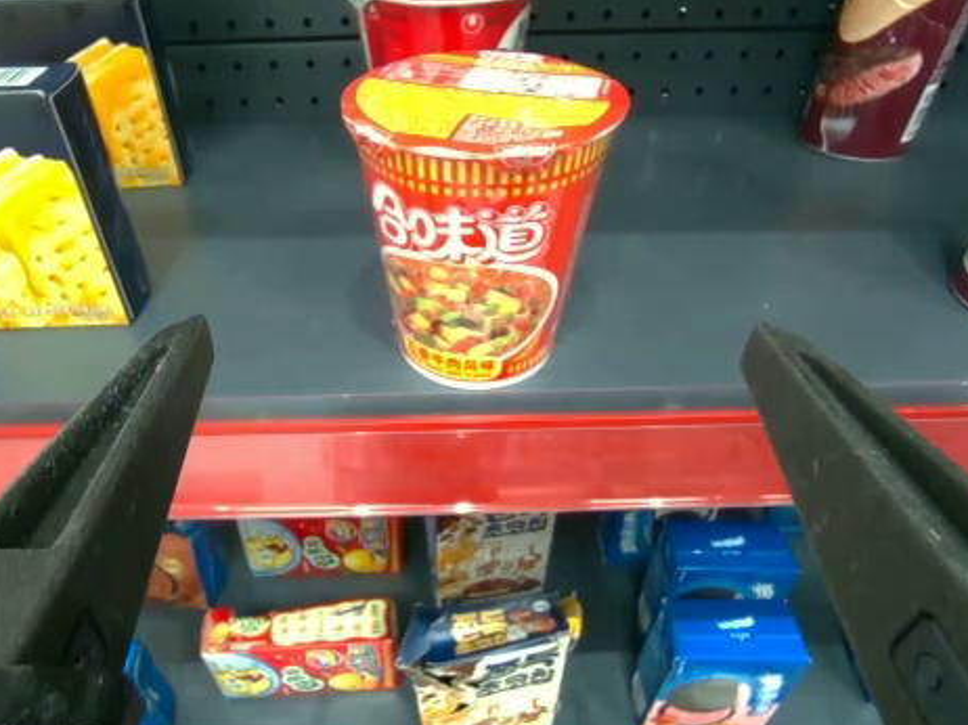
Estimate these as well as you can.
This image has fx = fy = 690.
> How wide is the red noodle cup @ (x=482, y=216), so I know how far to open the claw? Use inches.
~2.8in.
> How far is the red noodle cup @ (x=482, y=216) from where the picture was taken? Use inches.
~7.9in.
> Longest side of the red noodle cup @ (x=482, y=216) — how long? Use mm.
~109mm.
